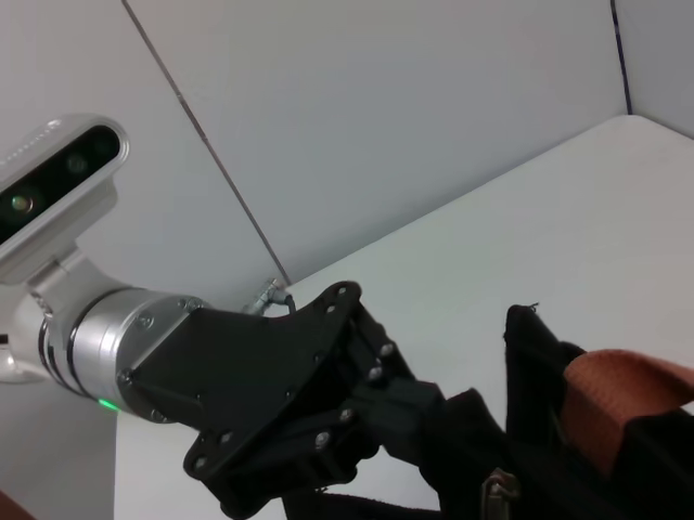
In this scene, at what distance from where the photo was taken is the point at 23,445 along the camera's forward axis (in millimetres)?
703

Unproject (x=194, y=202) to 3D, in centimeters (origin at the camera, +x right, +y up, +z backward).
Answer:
(-15.0, 5.6, -61.6)

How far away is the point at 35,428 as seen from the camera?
69.7 centimetres

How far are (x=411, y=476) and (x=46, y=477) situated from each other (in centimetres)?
47.9

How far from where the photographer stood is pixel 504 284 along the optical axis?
564mm

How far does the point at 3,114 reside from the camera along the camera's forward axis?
0.534 meters

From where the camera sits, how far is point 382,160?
65.6 centimetres

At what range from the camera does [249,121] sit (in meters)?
0.594

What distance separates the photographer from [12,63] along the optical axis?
517 millimetres

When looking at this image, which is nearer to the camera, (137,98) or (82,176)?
(82,176)

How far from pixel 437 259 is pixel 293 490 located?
465mm

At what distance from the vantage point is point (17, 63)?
51.8cm

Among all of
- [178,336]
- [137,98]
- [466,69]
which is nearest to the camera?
[178,336]

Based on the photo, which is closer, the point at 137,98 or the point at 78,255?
the point at 78,255

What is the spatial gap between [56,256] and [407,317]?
356 millimetres

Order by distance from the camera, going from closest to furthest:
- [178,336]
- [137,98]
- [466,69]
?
[178,336]
[137,98]
[466,69]

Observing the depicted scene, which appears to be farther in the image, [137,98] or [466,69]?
[466,69]

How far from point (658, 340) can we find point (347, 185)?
321 mm

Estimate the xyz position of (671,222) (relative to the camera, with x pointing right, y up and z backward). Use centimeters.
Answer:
(26.3, 3.3, -55.0)

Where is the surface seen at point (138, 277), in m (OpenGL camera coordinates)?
(-0.210, -0.016, -0.640)

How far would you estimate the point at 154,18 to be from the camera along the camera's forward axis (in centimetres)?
52.9

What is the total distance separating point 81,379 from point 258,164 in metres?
0.370

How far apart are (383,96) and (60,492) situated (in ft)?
1.852
